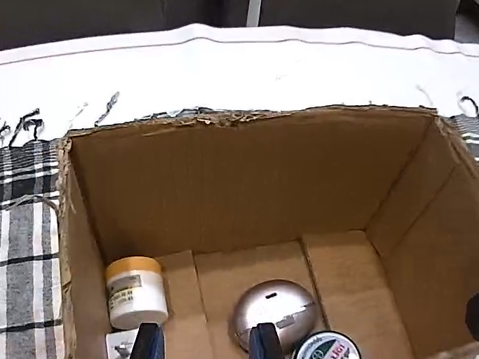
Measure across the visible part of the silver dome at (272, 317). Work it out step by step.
Actual size ≈ 5.3 cm
Edges: (249, 289), (296, 346)
Size in pixels = √((296 - 249)² + (346 - 289)²) = 74 px
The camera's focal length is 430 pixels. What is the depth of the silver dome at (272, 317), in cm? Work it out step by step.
Depth = focal length × actual size / size in pixels = 430 × 5.3 / 74 = 30.8 cm
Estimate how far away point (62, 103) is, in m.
0.444
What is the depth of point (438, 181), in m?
0.259
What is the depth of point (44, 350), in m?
0.300
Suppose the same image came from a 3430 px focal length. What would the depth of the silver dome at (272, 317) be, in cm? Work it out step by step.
Depth = focal length × actual size / size in pixels = 3430 × 5.3 / 74 = 245.7 cm
